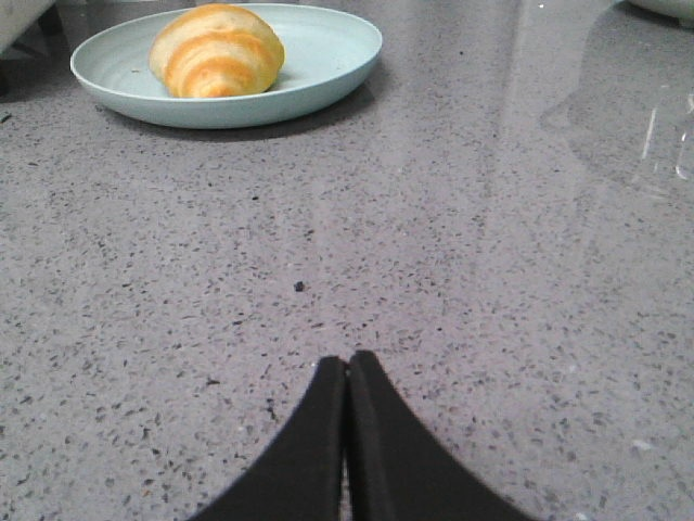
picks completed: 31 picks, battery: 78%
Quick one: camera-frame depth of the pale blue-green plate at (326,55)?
About 15.8 inches.
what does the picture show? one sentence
It shows a wrist-camera view of a speckled grey surface with a croissant-like roll on a pale blue-green plate and a dark gripper tip at the bottom.
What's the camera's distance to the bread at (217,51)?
About 12.4 inches.
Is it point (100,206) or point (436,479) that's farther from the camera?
Point (100,206).
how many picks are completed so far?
31 picks have been completed.
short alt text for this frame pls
Bread roll on a plate, speckled countertop
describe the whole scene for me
A golden croissant-like roll sits on a pale blue-green plate near the top left of a speckled grey stone-look surface. Most of the surface is empty, with a faint clear glass-like object at the right and parts of other objects cut off at the top corners. The dark gripper tip pokes in from the bottom.
